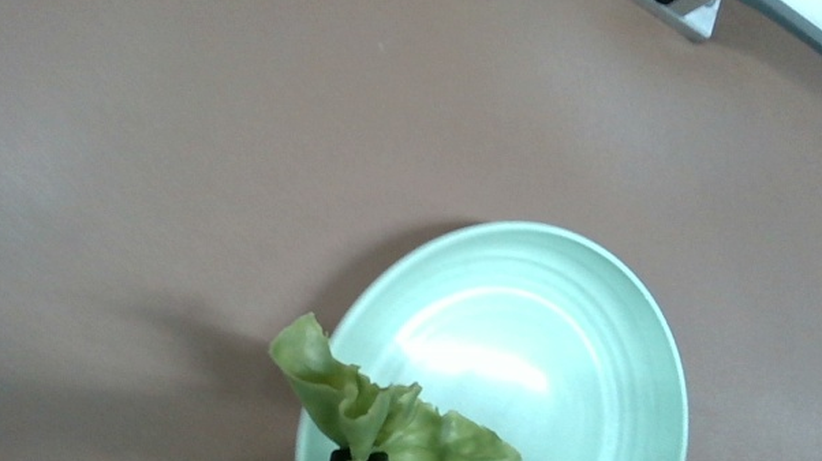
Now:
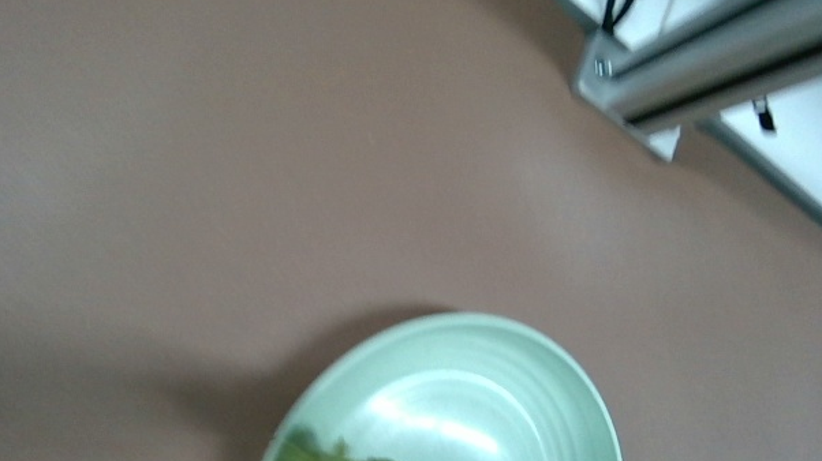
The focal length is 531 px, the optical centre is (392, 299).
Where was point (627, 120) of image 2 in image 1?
out of view
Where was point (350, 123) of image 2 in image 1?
[354, 28]
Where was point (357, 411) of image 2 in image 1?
[397, 337]
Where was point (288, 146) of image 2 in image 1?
[291, 60]
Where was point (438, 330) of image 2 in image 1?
[475, 243]
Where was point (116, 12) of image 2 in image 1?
out of view
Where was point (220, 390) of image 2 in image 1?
[251, 329]
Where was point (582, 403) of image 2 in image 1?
[635, 308]
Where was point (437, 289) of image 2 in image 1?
[468, 203]
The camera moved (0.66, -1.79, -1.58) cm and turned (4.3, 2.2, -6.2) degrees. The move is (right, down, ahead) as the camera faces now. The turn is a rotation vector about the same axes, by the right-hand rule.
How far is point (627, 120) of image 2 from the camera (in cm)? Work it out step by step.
Same point in image 1: out of view, so can't triangulate
Depth: about 30.4 cm
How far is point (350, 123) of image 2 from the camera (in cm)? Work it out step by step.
Same point in image 1: (354, 28)
Lens distortion: small
Corrected for the turn = (354, 28) rotated by (-4.3, -2.2, 6.2) degrees = (362, 72)
Disparity in y = 72 - 123 = -51 px
Pixels from centre = 72 - 299 = -227 px
Depth = (focal length * move down - pixels from centre * move ahead) / disparity = (531 * (-1.79) - (-227) * (-1.58)) / (-51) = (-950.49 - 358.66) / (-51) = -1309.15 / (-51) = 25.7 cm
